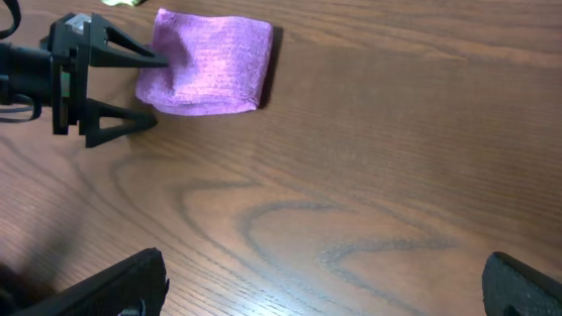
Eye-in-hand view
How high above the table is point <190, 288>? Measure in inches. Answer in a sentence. Point <190, 288> is 0.0 inches above the table.
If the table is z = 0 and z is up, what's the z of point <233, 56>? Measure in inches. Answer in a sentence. Relative to the table, the height of point <233, 56> is 1.5 inches.
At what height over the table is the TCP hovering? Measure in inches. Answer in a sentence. The fingertips are 7.8 inches off the table.
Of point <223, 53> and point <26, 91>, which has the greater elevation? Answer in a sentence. The one that's higher is point <26, 91>.
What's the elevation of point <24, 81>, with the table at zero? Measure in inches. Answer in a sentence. Point <24, 81> is 5.2 inches above the table.
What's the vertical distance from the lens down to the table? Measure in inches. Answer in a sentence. The lens's height over the table is 11.6 inches.
